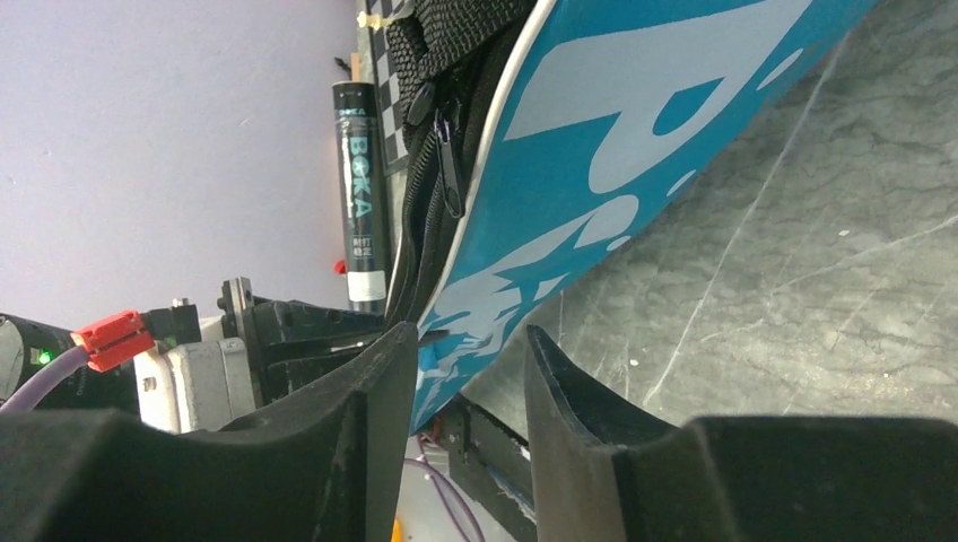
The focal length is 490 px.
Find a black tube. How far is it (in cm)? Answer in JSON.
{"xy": [354, 95], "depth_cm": 68.7}
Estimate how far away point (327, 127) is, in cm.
82.9
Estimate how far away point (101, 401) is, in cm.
21.8
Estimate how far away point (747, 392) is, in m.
0.303
